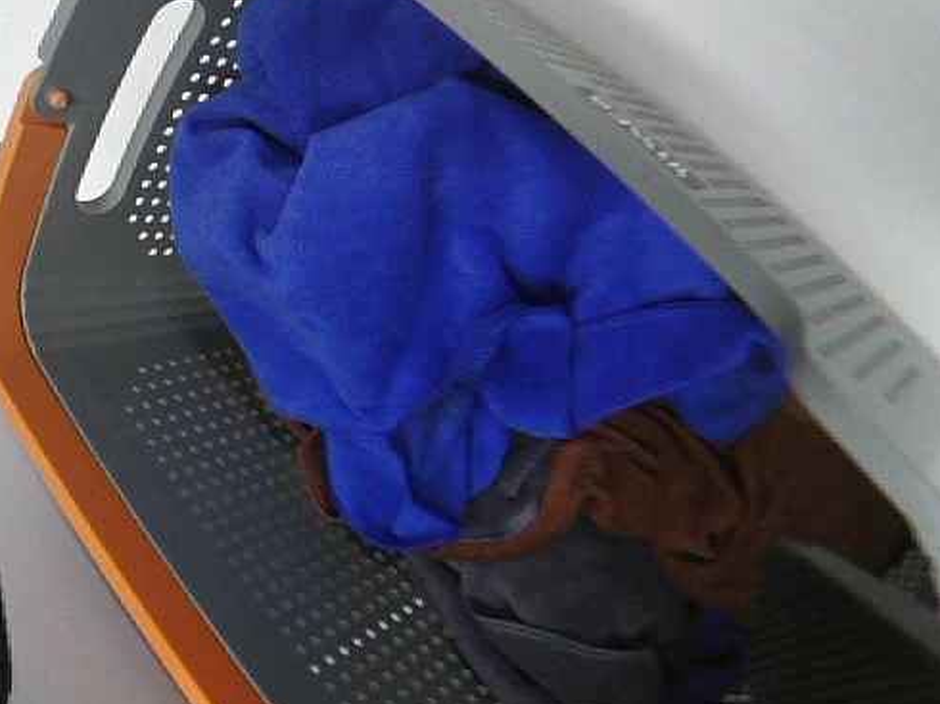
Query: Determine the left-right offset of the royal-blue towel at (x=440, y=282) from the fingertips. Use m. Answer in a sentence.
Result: The horizontal offset in the image from the tool tip to the royal-blue towel at (x=440, y=282) is 0.032 metres to the right.
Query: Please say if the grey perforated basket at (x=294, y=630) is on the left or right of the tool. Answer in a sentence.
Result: Horizontally, the grey perforated basket at (x=294, y=630) is offset from the gripper to the left.
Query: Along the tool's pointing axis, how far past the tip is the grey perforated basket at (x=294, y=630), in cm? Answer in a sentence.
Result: The forward distance from the fingertips along the approach axis to the grey perforated basket at (x=294, y=630) is 26.2 centimetres.
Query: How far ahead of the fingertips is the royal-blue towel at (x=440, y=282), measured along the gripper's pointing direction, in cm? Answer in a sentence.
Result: The approach depth from the fingertips to the royal-blue towel at (x=440, y=282) is about 30.5 centimetres.
